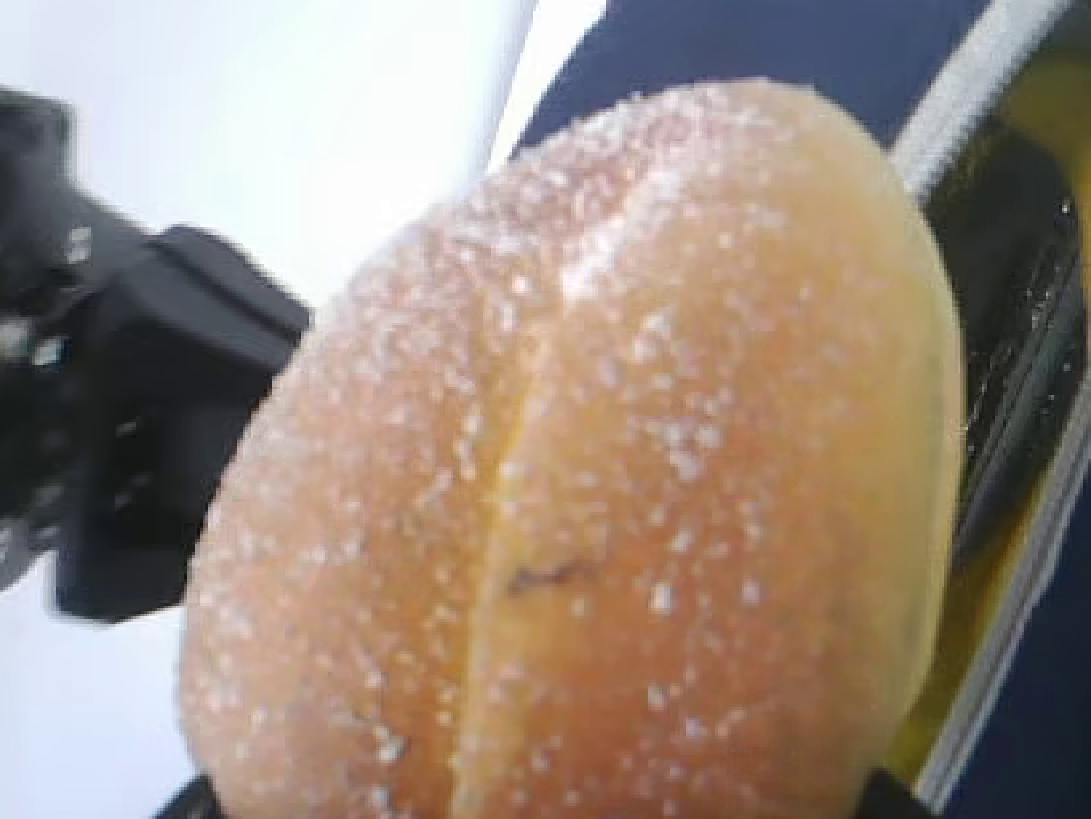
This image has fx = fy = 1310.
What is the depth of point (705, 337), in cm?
9.8
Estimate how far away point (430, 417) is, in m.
0.098
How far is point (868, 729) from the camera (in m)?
0.102
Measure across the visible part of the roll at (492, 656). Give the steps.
Physical size ~ 5.7 cm
Opposite edges: (191, 585), (884, 749)
Size in the image = sqrt((884 - 191)**2 + (749 - 585)**2) = 712 px
